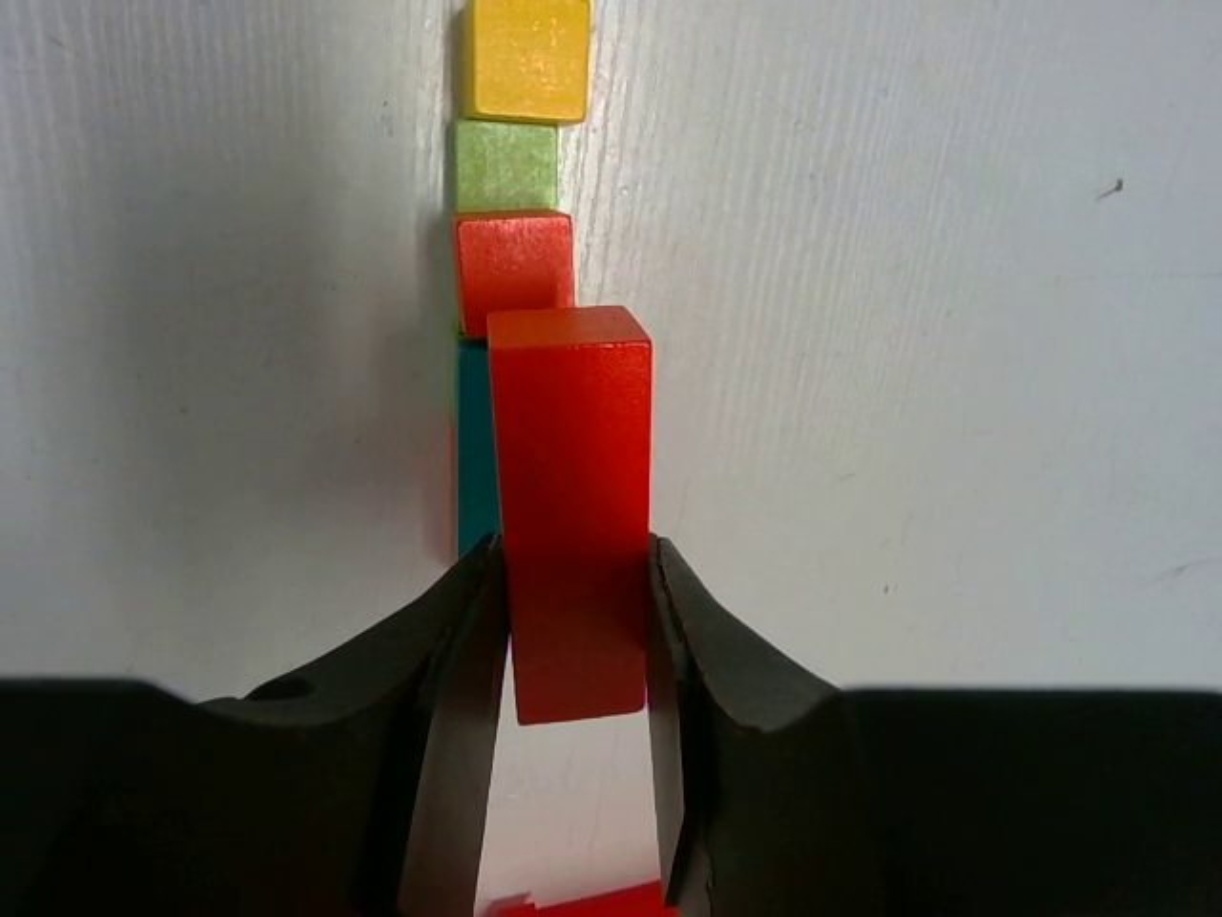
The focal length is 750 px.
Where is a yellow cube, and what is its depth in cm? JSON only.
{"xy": [527, 46], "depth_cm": 15.8}
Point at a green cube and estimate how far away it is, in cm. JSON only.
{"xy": [506, 163], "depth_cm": 17.6}
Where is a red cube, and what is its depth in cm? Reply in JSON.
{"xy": [569, 367], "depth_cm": 11.6}
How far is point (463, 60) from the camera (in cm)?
16.9
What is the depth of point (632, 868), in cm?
29.3
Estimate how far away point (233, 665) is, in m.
0.219
